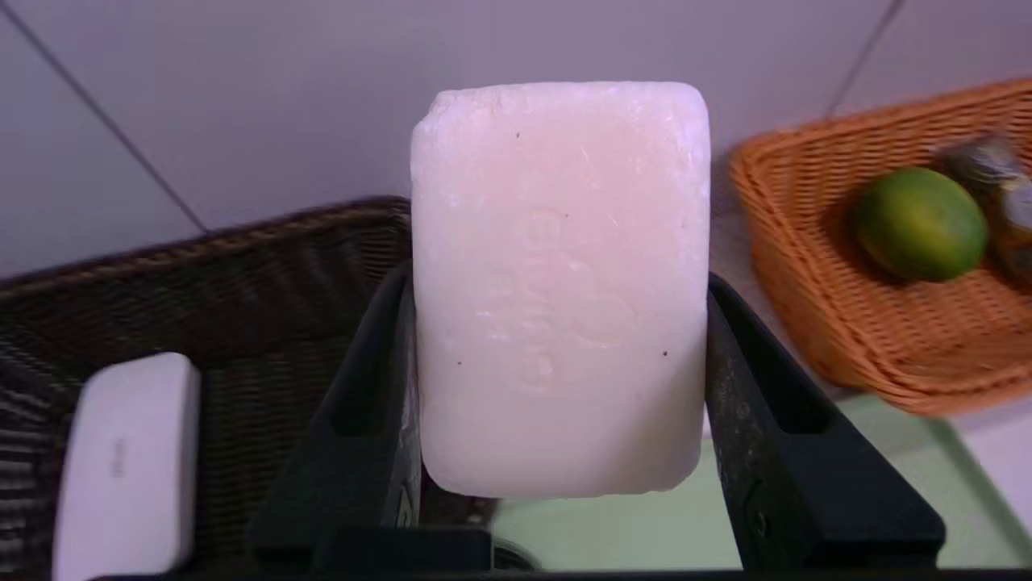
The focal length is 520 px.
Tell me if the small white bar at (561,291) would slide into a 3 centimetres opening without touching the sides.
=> No
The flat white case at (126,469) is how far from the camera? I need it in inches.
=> 11.3 inches
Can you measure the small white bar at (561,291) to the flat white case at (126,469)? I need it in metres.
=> 0.305 metres
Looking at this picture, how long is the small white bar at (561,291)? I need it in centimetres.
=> 8.9 centimetres
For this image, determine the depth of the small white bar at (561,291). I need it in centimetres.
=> 10.9 centimetres
